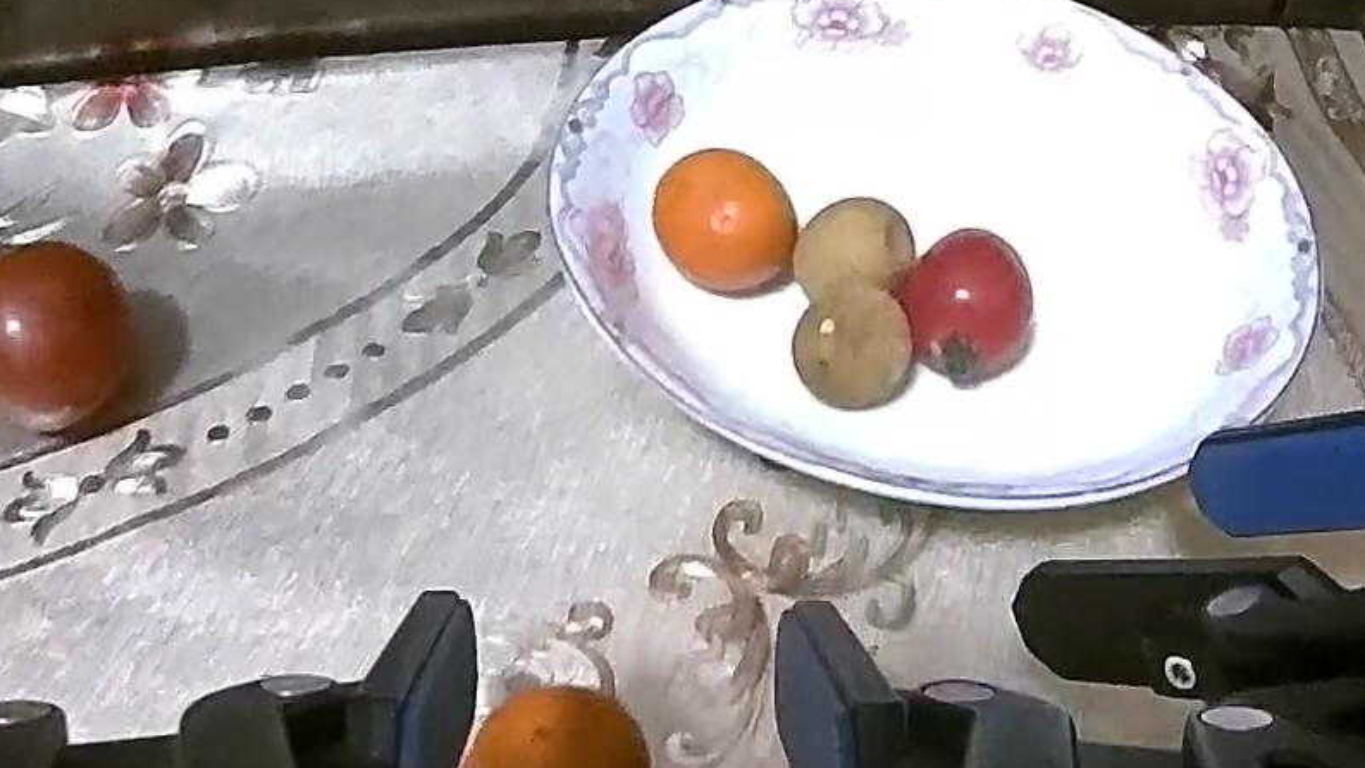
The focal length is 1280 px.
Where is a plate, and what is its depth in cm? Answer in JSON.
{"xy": [975, 100], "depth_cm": 33.6}
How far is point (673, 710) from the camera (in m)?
0.232
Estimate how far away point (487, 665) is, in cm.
23.8
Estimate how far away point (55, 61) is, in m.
0.351
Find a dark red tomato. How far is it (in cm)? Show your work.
Location: (964, 295)
Edges: (948, 235), (988, 376)
Size in the image = sqrt((988 - 948)**2 + (376 - 235)**2) = 147 px
Real size ~ 3.1 cm
Distance from the camera = focal length * real size / size in the image = 1280 * 3.1 / 147 = 27.0 cm
